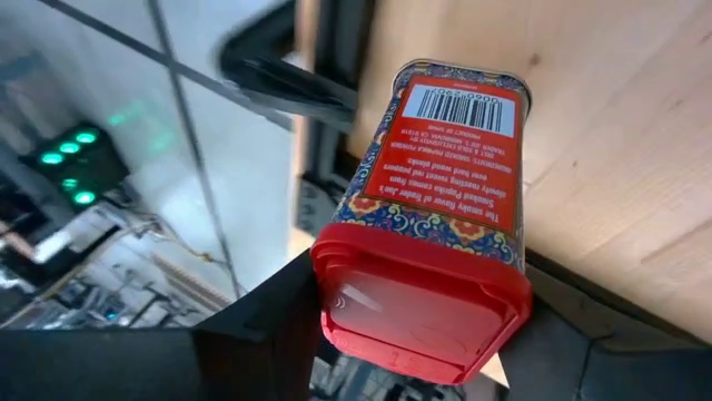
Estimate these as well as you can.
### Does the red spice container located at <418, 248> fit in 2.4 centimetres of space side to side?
no

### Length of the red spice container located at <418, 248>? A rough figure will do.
10 centimetres

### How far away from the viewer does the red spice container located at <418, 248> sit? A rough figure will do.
7 centimetres

